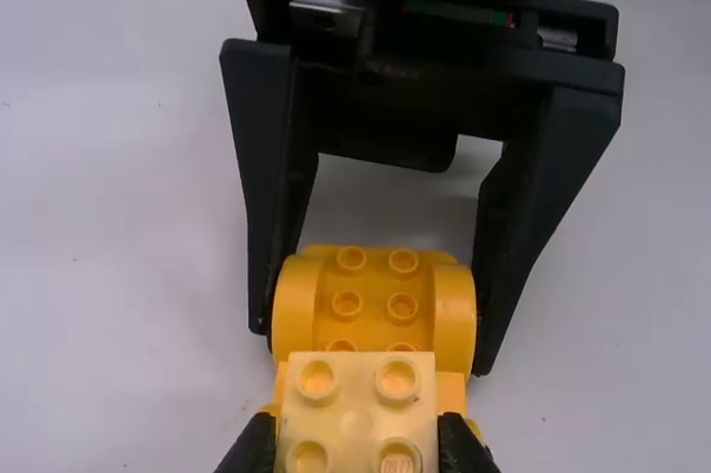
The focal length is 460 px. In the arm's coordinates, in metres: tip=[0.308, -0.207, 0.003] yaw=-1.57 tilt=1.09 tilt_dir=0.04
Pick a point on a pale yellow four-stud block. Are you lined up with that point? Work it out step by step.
Pale yellow four-stud block: at (358, 395)
Spot straight below the gripper: (362, 442)
Offset right in the image ≈ 0.000 m
Offset up in the image ≈ 0.008 m
Image right, in the arm's axes = (cos(yaw), sin(yaw)) = (cos(-1.57), sin(-1.57)) = (0.001, -1.000)
Image up, in the arm's axes = (-sin(yaw), cos(yaw)) = (1.000, 0.001)
Move = offset right * image right + offset up * image up = 0.000 * (0.001, -1.000) + 0.008 * (1.000, 0.001) = (0.008, 0.000) m
New position = tip + move = (0.308, -0.207) + (0.008, 0.000) = (0.316, -0.207) m
Length of the move = sqrt(0.008^2 + 0.000^2) = 0.008 m
Lined up (within 0.02 m)? 0.008 < 0.02, so yes
